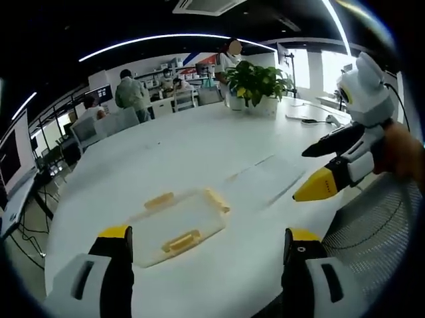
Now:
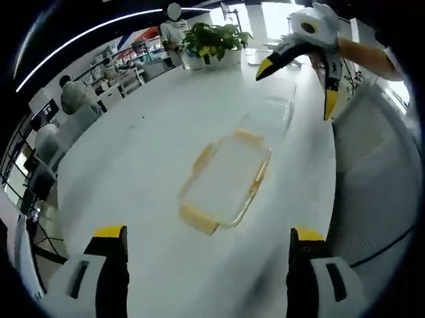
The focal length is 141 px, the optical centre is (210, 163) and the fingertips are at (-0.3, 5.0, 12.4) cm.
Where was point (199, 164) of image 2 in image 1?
[155, 205]
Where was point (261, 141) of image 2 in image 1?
[221, 211]
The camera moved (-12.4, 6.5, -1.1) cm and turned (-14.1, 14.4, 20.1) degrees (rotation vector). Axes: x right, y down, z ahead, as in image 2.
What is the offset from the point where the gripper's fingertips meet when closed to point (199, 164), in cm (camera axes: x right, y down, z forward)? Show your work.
Match in image 1: (155, 205)
Lens distortion: small
With the camera's turn undone = (155, 205) rotated by (14.1, -14.4, -20.1) degrees = (128, 196)
Disparity in x = 128 - 199 = -71 px
Pixels from centre = 128 - 210 = -82 px
Depth = (focal length * move right - pixels from centre * move ahead) / disparity = (141 * (-12.4) - (-82) * (-1.1)) / (-71) = (-1748.4 - 90.2) / (-71) = -1838.6 / (-71) = 25.9 cm
Right of the camera = (x - centre x) * depth / focal length = (199 - 210) * 25.9 / 141 = -2.0 cm
Down from the camera = (y - centre y) * depth / focal length = (164 - 163) * 25.9 / 141 = 0.2 cm
From the fingertips = (right, down, depth) - fingertips = (-2.0, 0.2, 25.9) - (-0.3, 5.0, 12.4) = (-1.7, -4.8, 13.5) cm
Is that point where the fingertips would close? no
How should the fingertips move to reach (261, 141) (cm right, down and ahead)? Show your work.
Match in image 1: (221, 211)
Lens distortion: small
With the camera's turn undone = (221, 211) rotated by (14.1, -14.4, -20.1) degrees = (195, 175)
Disparity in x = 195 - 261 = -66 px
Pixels from centre = 195 - 210 = -15 px
Depth = (focal length * move right - pixels from centre * move ahead) / disparity = (141 * (-12.4) - (-15) * (-1.1)) / (-66) = (-1748.4 - 16.5) / (-66) = -1764.9 / (-66) = 26.7 cm
Right of the camera: about 10.2 cm
Down from the camera: about -4.5 cm
From the fingertips = (right, down, depth) - fingertips = (10.2, -4.5, 26.7) - (-0.3, 5.0, 12.4) = (10.5, -9.5, 14.3) cm
Is that point where the fingertips would close? no
